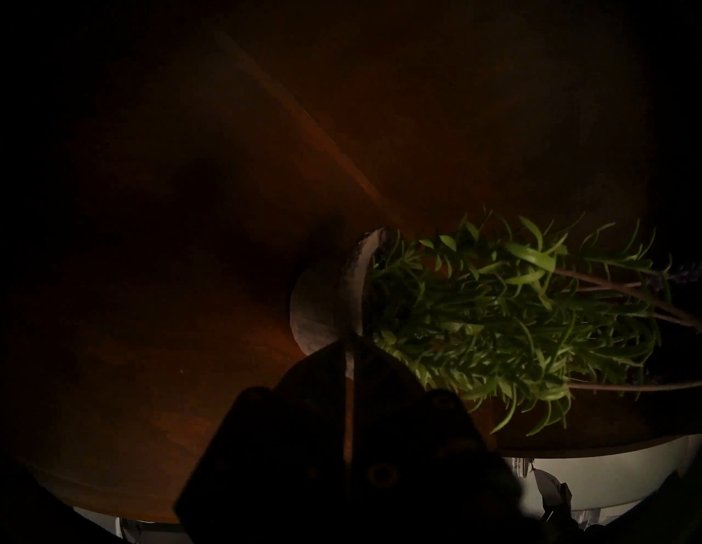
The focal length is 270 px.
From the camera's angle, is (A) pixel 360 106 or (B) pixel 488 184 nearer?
(A) pixel 360 106

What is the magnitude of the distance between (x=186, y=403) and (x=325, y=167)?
7.97 inches

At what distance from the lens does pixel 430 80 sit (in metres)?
0.19

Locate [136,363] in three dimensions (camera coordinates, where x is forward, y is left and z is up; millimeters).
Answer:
(102, 93, -39)

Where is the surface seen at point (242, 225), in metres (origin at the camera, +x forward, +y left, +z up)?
(0.158, 0.065, 0.029)

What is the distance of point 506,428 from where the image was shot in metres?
0.56

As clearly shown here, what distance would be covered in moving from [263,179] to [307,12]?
0.403 feet

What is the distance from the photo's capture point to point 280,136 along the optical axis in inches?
7.70

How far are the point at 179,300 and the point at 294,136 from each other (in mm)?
156

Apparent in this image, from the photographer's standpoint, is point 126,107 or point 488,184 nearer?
point 126,107

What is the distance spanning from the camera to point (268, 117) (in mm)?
190

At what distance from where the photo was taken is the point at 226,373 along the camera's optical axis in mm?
134

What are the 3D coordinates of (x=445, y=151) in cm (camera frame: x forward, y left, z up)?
(24.2, -9.0, 11.5)

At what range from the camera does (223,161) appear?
155mm

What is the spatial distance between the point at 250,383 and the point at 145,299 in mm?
70

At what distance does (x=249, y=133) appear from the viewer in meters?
0.17

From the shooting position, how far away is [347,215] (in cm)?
24.6

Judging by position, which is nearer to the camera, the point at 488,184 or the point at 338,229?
the point at 338,229

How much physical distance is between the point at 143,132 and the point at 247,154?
0.213ft

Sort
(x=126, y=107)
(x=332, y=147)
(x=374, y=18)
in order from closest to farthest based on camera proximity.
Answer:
(x=126, y=107)
(x=374, y=18)
(x=332, y=147)

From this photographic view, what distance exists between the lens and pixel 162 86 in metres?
0.13

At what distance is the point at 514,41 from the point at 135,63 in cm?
24.1

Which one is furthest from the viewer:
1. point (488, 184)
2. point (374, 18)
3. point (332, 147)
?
point (488, 184)
